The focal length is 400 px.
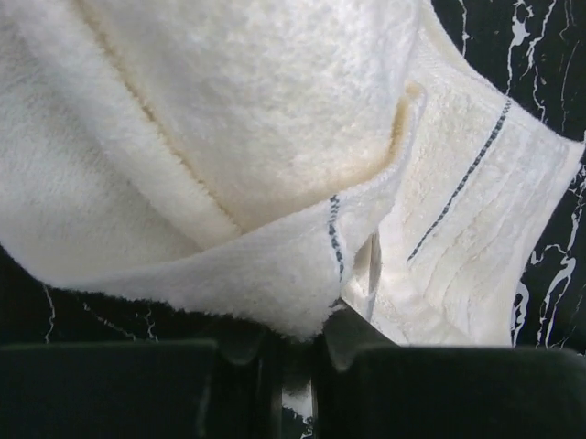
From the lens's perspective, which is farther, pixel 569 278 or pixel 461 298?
pixel 569 278

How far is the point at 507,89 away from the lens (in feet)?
0.555

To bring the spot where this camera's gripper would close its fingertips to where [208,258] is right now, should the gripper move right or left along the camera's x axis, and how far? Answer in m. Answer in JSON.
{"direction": "left", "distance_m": 0.020}

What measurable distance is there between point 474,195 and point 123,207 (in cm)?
14.0

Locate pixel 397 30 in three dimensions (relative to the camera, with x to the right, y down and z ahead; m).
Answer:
(0.026, -0.048, 0.099)

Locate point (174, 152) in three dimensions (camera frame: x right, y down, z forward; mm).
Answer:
(-27, -15, 91)

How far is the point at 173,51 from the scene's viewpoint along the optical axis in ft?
0.259

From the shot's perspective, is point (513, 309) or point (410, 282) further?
point (513, 309)

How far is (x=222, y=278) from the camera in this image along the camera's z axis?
0.086 meters

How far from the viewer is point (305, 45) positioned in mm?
79

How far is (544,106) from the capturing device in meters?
0.182

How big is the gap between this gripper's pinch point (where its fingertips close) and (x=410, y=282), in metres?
0.056

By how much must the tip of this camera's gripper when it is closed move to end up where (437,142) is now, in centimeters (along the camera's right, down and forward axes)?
(5.4, -5.0, 0.1)

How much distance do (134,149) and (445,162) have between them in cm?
11.7

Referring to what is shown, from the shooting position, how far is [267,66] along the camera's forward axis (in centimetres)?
7.9

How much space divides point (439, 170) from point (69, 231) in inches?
5.12

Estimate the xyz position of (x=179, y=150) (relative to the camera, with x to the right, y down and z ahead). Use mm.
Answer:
(-26, -16, 91)

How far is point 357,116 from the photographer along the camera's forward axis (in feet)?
0.295

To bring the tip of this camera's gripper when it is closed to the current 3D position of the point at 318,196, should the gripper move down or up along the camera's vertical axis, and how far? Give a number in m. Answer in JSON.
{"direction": "up", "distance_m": 0.025}

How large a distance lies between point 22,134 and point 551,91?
208mm

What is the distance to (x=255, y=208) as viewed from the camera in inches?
3.57

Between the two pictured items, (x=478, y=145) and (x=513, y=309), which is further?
(x=513, y=309)

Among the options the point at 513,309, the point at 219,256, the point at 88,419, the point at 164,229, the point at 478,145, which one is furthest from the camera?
the point at 513,309

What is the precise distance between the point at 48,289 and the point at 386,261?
121 millimetres

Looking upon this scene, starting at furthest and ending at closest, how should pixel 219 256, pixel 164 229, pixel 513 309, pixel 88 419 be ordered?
pixel 513 309 → pixel 164 229 → pixel 219 256 → pixel 88 419

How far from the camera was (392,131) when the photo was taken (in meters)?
0.106

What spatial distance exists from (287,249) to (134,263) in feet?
0.156
